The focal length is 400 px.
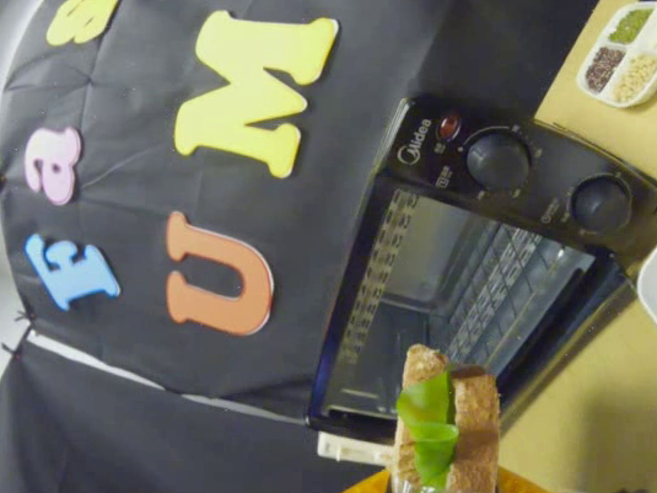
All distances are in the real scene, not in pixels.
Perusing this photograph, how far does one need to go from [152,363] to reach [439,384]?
45.26 inches

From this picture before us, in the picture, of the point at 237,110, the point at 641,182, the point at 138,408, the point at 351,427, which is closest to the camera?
the point at 641,182

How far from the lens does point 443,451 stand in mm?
96

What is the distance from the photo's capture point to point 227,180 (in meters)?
0.776

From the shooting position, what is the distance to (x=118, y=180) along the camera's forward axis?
2.701ft

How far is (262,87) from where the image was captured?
66.0 cm

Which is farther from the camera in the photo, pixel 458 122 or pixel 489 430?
pixel 458 122

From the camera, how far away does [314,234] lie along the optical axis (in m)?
0.777

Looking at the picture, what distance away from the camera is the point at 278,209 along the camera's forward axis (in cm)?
77.5

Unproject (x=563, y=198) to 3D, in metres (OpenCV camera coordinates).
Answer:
(0.133, -0.037, 0.202)

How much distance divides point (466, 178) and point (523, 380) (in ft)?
0.649

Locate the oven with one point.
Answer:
[493,242]

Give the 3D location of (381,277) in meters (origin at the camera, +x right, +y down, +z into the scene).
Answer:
(0.036, 0.024, 0.270)

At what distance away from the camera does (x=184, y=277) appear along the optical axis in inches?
35.91

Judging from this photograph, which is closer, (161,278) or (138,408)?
(161,278)

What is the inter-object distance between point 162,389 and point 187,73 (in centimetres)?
108.9

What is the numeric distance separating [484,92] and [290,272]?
54.3cm

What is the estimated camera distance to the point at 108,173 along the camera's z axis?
0.819 metres
